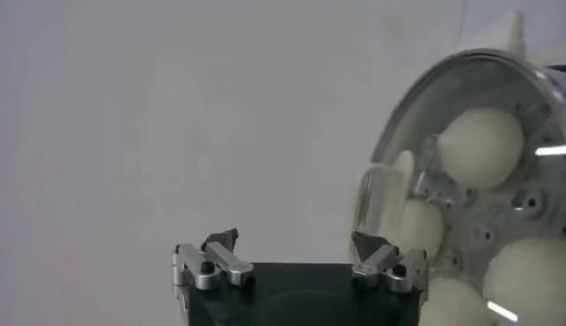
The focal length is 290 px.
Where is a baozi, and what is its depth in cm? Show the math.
Pixel: (482, 146)
Edges: (480, 108), (480, 189)
Size in the image = 189 - 108 = 81 px
Physical size: about 8.4 cm
Distance from the camera = focal length * physical size / size in the image = 290 * 8.4 / 81 = 30.1 cm
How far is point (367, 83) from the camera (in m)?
0.580
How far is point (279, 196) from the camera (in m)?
0.581
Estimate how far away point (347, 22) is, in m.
0.572
